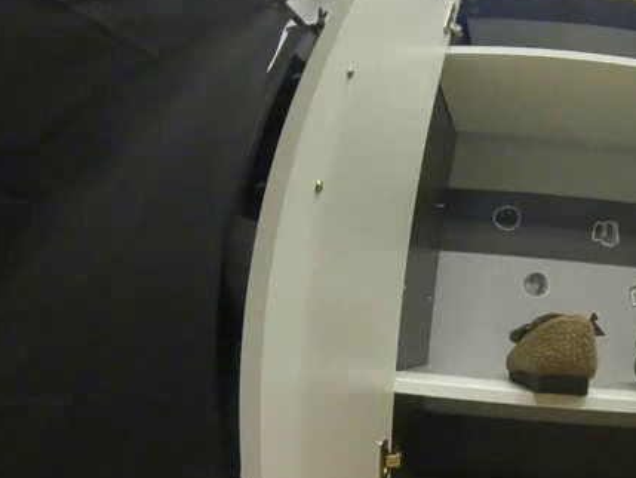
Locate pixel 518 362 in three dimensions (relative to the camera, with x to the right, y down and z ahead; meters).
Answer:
(0.203, 0.144, 0.438)

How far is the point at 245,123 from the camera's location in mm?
1214

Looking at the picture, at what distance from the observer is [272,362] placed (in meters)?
0.264

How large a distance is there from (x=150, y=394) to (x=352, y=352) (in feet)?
2.165

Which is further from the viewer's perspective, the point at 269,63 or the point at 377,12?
the point at 269,63

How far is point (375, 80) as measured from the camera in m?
0.368

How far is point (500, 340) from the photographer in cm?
69.3

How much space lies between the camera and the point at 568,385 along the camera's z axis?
37.5 centimetres

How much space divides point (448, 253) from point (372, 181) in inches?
15.87

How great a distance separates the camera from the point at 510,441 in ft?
1.912

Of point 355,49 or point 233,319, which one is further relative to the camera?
point 233,319

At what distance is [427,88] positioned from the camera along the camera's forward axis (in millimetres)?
514

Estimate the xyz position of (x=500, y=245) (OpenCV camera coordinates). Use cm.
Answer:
(29.1, 0.9, 72.2)

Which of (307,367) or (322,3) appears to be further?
(322,3)

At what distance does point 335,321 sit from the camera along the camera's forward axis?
0.342 meters

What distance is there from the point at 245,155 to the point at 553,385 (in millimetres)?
1004

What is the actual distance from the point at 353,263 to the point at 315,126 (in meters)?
0.129
